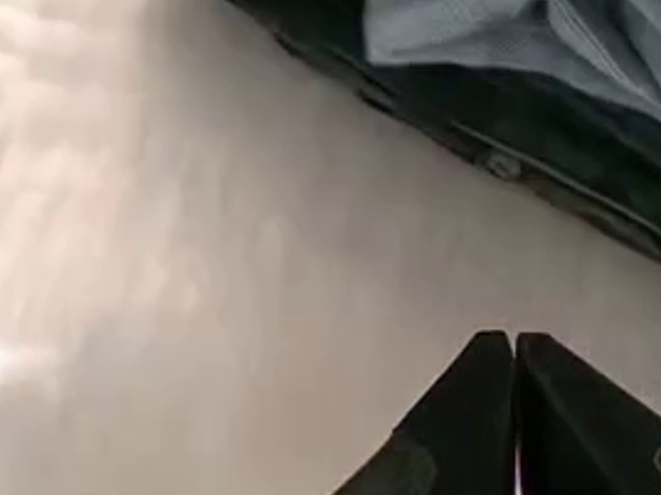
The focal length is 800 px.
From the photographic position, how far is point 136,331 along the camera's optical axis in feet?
0.670

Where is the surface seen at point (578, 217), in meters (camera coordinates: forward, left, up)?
(0.236, -0.076, 0.009)

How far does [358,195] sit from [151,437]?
8.2cm

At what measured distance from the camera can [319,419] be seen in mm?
212

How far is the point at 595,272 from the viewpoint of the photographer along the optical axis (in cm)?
23.6

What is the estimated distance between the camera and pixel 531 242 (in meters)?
0.232

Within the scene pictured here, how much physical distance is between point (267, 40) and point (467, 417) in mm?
164

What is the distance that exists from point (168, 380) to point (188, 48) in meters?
0.086

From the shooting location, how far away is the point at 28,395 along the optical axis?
0.197m

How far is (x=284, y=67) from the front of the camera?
222 millimetres

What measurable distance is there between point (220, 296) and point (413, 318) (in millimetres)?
52

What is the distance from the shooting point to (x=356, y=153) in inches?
8.79

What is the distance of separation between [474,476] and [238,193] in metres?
0.157

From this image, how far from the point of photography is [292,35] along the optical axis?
0.648 feet

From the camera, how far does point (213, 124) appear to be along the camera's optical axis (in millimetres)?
215

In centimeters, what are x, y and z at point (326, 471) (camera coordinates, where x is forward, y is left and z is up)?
(21.0, 0.0, -5.8)

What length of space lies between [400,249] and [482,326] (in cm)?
3.2

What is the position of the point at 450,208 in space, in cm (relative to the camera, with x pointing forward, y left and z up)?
(22.8, -3.5, 1.1)
